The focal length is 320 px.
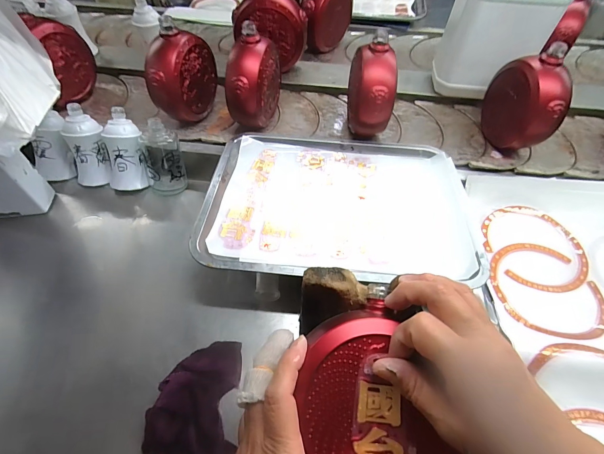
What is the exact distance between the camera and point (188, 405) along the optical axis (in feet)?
0.97

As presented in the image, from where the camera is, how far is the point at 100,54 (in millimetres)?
712

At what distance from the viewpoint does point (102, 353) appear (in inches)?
22.46

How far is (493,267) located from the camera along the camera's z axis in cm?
43.2

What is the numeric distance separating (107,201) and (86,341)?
0.820ft

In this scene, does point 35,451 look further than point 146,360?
Yes

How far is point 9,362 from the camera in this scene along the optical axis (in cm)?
47.3

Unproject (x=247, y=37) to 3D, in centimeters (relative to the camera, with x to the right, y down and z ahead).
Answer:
(-8.3, -29.0, 48.3)

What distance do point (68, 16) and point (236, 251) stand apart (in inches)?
25.50

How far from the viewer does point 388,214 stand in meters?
0.43

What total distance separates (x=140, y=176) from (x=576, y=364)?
61.8cm

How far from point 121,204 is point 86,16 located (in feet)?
2.12

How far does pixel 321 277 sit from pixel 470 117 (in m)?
0.53

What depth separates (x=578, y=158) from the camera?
0.56 m

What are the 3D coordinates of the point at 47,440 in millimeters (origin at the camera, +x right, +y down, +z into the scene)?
(-397, 332, 491)

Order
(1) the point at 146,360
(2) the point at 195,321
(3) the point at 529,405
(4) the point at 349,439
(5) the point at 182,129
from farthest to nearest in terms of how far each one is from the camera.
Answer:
(5) the point at 182,129, (2) the point at 195,321, (1) the point at 146,360, (4) the point at 349,439, (3) the point at 529,405

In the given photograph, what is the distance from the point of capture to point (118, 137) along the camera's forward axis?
0.47 m

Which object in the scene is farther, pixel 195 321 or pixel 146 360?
pixel 195 321

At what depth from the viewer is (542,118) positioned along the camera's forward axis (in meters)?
0.47

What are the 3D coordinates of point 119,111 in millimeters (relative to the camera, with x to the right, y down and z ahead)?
(-277, -176, 480)

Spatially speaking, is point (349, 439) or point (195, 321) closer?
point (349, 439)

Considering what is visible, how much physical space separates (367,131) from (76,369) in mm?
638

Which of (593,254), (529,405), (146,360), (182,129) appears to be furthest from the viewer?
(182,129)
